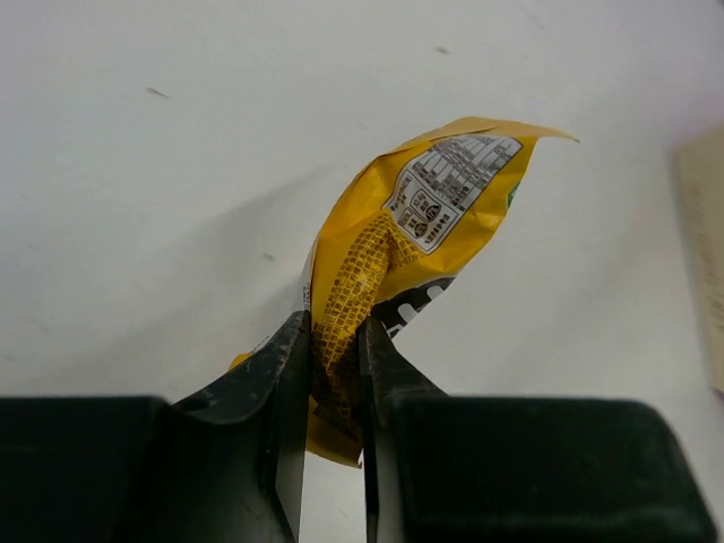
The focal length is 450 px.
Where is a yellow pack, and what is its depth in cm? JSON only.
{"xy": [428, 203], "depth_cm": 13.4}
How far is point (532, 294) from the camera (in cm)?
29.1
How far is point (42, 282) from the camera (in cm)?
20.6
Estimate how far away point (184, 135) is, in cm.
24.8
